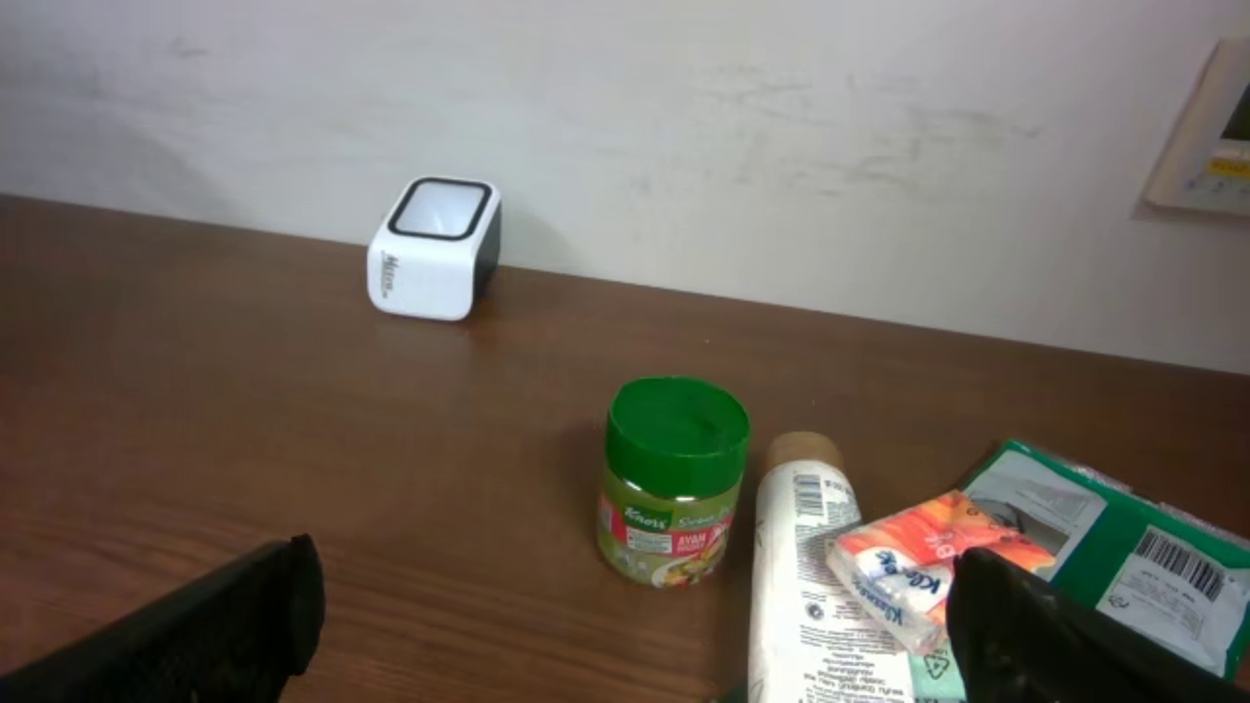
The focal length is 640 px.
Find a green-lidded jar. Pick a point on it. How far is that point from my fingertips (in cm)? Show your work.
Where the fingertips would meet: pixel (618, 582), depth ≈ 9.5 cm
Green-lidded jar: pixel (678, 426), depth ≈ 28.4 cm
Forward = object depth - fingertip depth = 28.4 - 9.5 = 18.9 cm
Right of the fingertips ≈ 2.7 cm
Down from the fingertips ≈ 0.0 cm
Distance = √(forward² + right² + down²) = √(18.9² + 2.7² + 0.0²) = 19.1 cm
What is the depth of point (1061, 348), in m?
0.585
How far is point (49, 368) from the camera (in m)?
0.429
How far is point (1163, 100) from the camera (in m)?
0.481
